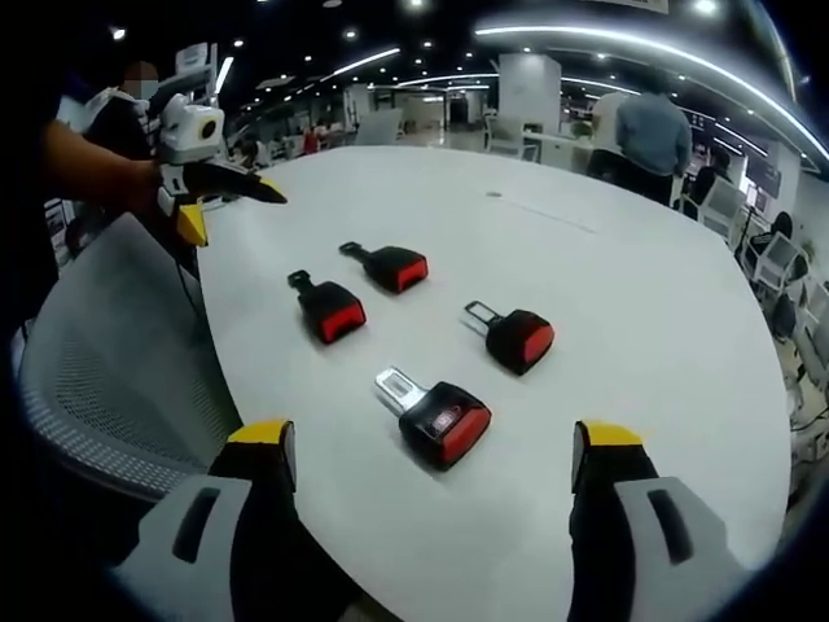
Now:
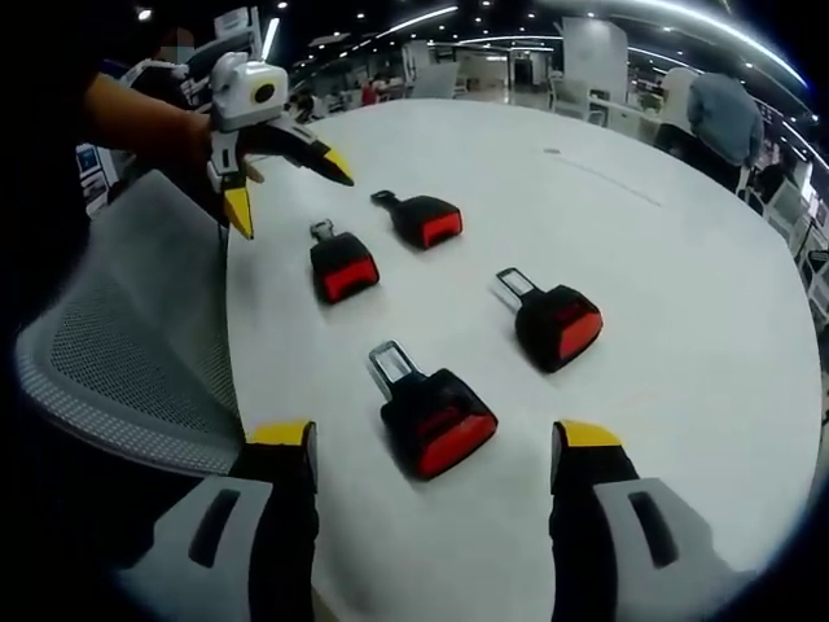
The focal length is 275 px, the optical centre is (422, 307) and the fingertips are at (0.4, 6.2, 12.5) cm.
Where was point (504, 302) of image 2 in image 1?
[474, 329]
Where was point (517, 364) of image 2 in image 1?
[493, 373]
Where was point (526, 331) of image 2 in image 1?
[495, 347]
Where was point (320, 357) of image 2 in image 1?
[328, 388]
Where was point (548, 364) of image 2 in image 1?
[517, 369]
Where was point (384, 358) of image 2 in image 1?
[387, 381]
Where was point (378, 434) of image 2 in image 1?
[395, 441]
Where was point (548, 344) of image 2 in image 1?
[515, 353]
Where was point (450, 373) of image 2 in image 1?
[447, 384]
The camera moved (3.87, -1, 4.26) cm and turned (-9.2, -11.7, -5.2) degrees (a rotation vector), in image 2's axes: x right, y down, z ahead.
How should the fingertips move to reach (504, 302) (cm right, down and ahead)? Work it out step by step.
Match in image 1: (474, 329)
Lens distortion: too large to triangulate
Depth ≈ 21.4 cm
Right of the camera ≈ 6.6 cm
Down from the camera ≈ -0.4 cm
From the fingertips = (right, down, depth) - fingertips = (6.6, -0.4, 21.4) - (0.4, 6.2, 12.5) = (6.2, -6.6, 8.9) cm
If I closed now, would that point be between the fingertips? no
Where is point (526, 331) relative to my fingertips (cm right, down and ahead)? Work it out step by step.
Match in image 1: (495, 347)
Lens distortion: too large to triangulate
Depth ≈ 17.5 cm
Right of the camera ≈ 7.0 cm
Down from the camera ≈ 1.6 cm
From the fingertips = (right, down, depth) - fingertips = (7.0, 1.6, 17.5) - (0.4, 6.2, 12.5) = (6.6, -4.6, 5.0) cm
If I closed now, would that point be between the fingertips? no
